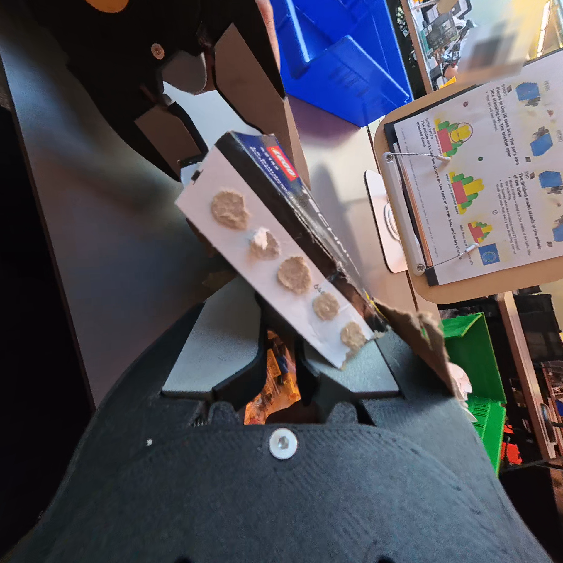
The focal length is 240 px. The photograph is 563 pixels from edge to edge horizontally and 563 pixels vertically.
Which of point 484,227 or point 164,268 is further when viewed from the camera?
point 484,227

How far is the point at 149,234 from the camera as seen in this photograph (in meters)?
0.181

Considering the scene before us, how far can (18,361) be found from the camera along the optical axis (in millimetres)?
129

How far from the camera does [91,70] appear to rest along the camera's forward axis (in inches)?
4.71

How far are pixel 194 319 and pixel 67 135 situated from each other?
0.172 metres

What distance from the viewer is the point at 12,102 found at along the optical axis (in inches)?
5.60

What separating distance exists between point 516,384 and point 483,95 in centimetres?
206.1

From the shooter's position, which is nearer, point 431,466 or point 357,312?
point 431,466

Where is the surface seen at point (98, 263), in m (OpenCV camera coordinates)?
(-0.121, -0.012, 0.156)

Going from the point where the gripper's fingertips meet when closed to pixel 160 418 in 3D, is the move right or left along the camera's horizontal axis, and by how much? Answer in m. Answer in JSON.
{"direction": "left", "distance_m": 0.029}

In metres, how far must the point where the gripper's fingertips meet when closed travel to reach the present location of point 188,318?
0.078

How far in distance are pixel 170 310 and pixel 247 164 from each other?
14.2cm

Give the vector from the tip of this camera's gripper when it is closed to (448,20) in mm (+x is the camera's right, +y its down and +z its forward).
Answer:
(1077, -1673, 1373)

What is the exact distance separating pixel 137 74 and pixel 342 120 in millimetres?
455

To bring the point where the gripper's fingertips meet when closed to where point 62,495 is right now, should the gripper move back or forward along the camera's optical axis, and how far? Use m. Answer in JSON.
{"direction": "back", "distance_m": 0.107}

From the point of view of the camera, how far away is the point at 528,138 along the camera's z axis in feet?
1.152

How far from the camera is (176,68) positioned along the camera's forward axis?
139 millimetres

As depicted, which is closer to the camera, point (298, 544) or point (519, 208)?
point (298, 544)

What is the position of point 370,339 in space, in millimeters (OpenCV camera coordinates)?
(30, 20, 80)

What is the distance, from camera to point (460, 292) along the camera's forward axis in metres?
0.401

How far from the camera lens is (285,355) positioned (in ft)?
0.678

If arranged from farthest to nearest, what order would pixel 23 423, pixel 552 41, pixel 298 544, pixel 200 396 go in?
pixel 552 41, pixel 23 423, pixel 200 396, pixel 298 544

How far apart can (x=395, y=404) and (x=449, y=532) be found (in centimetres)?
2.4

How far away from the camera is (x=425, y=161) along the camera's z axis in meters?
0.389

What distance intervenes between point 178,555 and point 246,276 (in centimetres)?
5.7

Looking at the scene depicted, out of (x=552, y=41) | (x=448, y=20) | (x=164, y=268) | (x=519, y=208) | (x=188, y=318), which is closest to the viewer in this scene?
(x=188, y=318)

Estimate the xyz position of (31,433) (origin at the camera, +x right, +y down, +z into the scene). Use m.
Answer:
(-0.136, 0.083, 0.128)
